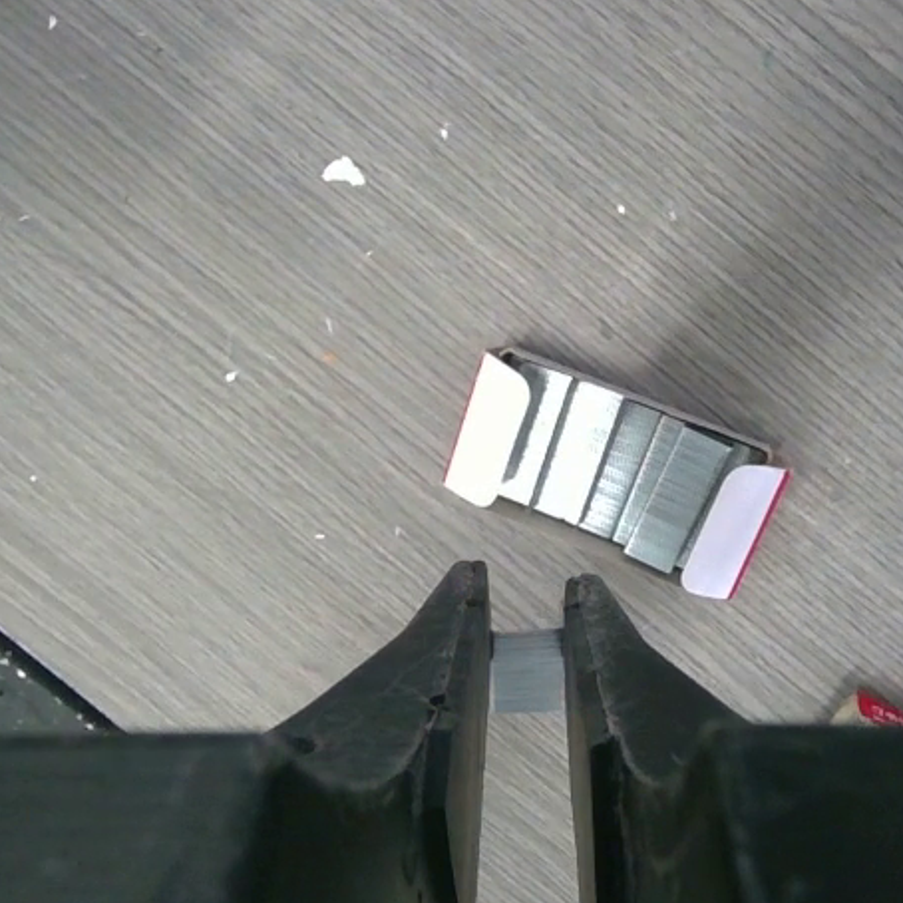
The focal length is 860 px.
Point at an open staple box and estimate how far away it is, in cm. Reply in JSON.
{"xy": [617, 472], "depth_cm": 20.3}
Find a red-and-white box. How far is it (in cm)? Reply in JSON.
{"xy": [876, 705], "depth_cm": 21.7}
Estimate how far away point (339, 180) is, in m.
0.207
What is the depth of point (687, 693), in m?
0.091
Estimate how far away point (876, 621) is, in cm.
21.3
